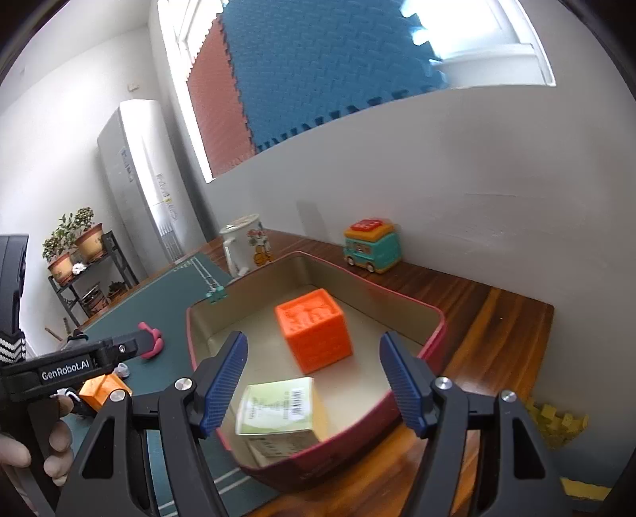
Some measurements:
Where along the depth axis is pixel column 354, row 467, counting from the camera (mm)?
It's roughly 128 mm from the lens.
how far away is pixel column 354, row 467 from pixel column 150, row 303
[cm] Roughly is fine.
Somewhere around 59 cm.
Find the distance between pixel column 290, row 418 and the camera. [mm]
Estimated at 133 mm.
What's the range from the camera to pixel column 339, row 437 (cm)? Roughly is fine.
About 11 cm.
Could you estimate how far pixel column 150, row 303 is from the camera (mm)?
That's 516 mm.
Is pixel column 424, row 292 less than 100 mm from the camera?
no
